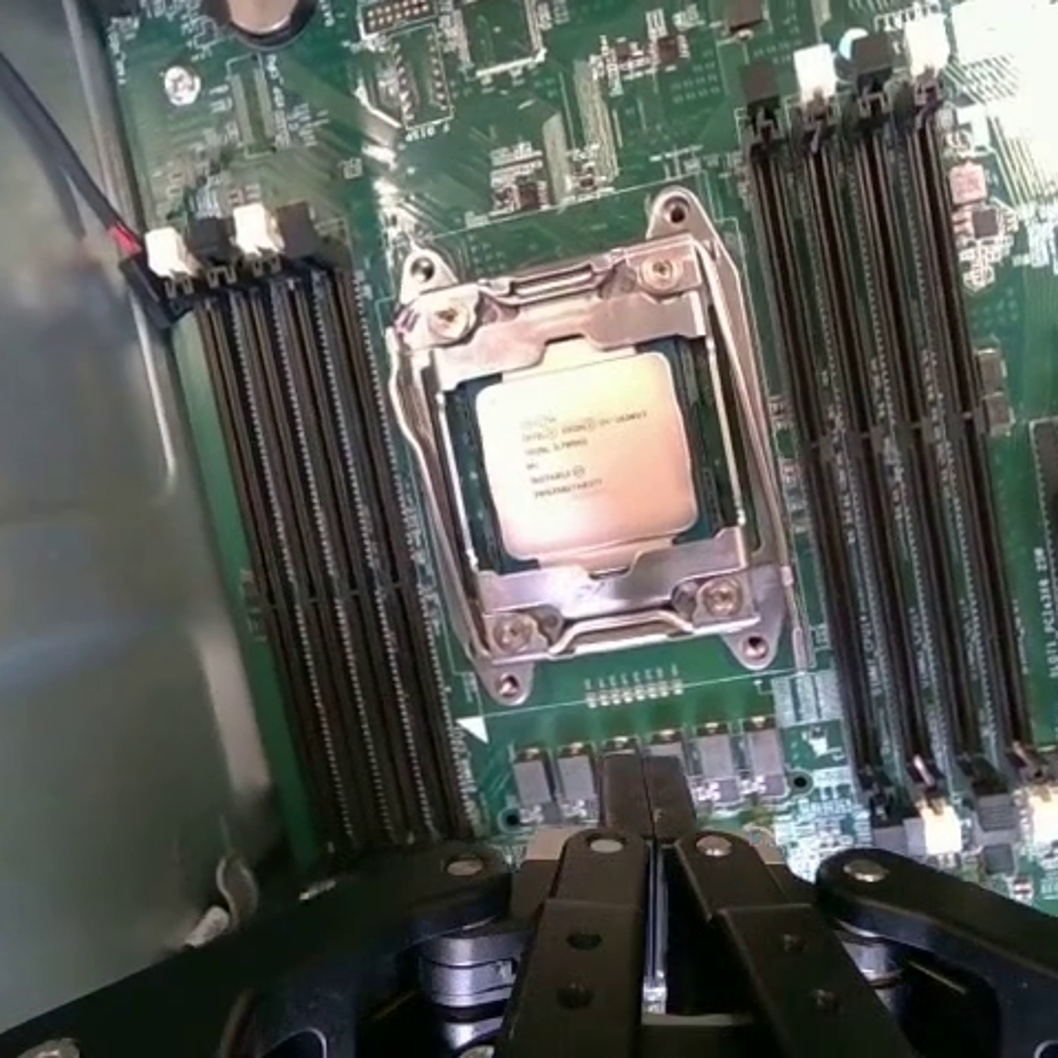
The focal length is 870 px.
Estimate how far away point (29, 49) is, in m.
0.17
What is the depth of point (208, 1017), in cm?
7.4
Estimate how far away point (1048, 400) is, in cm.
17.6
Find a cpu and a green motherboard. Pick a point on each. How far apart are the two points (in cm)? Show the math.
Cpu: at (580, 452), depth ~ 18.2 cm
Green motherboard: at (598, 133), depth ~ 18.2 cm
Difference across the image ~ 6.8 cm
Depth difference = 18.2 - 18.2 = 0.0 cm
Straight-line distance = sqrt(difference across the image**2 + depth difference**2) = sqrt(6.8**2 + 0.0**2) = 6.8 cm
